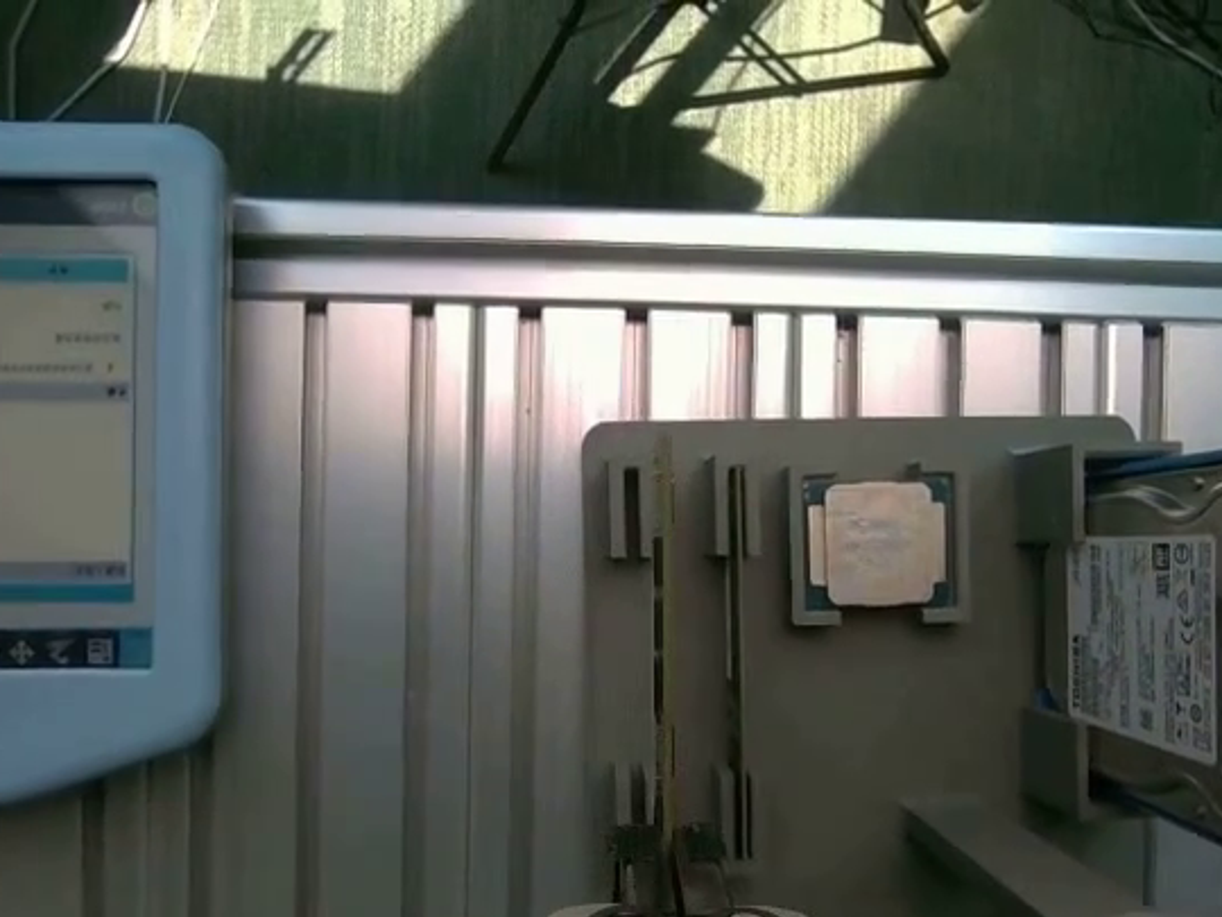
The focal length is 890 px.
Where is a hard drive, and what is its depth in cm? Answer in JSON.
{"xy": [1205, 657], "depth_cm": 23.8}
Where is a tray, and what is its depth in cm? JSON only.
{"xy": [845, 748], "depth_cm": 32.8}
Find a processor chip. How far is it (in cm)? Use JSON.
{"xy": [876, 546], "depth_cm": 31.5}
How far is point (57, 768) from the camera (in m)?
0.288
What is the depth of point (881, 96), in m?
1.180
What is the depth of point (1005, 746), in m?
0.330
